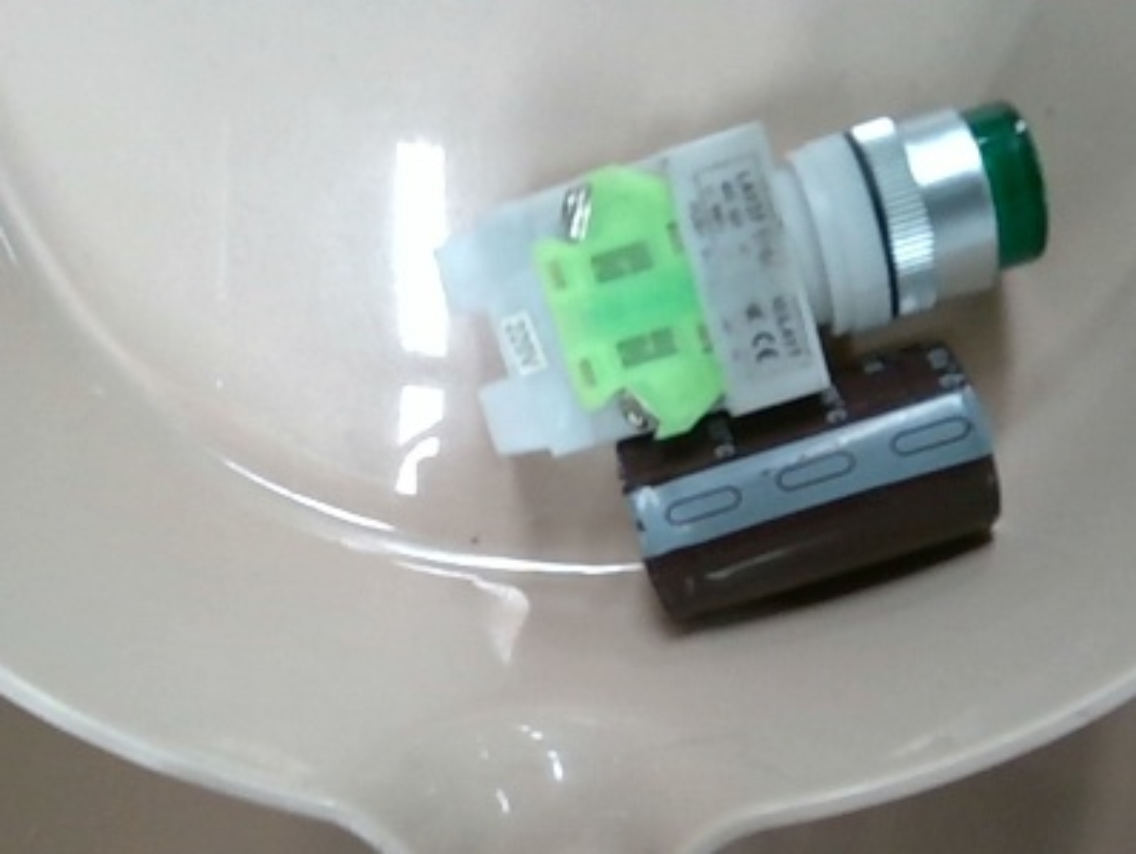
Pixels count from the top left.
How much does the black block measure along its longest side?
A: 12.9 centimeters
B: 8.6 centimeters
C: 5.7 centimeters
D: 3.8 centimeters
C
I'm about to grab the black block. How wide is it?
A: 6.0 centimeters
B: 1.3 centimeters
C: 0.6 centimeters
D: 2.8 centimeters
D
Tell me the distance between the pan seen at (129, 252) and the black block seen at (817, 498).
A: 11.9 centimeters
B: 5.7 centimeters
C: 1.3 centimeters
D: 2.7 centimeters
A
